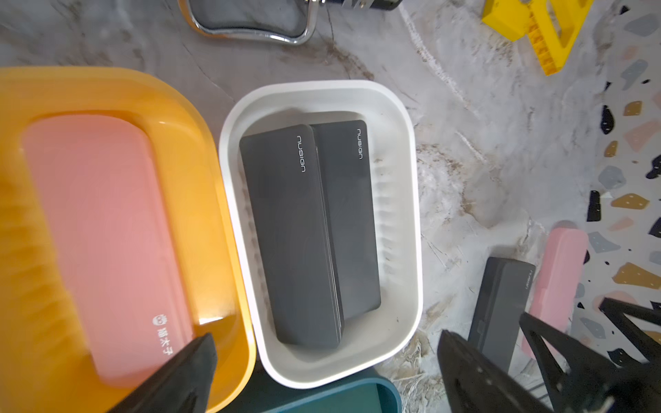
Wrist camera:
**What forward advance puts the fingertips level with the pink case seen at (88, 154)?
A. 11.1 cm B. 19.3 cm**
A

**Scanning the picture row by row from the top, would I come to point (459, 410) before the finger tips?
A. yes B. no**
B

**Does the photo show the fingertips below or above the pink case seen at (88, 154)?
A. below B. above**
A

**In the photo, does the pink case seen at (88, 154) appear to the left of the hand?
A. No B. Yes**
B

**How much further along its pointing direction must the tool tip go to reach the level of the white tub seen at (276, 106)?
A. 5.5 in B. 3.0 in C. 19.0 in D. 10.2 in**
A

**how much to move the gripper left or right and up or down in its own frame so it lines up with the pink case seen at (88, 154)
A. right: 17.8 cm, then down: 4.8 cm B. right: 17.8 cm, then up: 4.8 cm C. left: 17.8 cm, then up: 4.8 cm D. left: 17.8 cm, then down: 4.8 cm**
C

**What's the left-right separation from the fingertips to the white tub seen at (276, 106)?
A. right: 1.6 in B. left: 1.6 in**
B

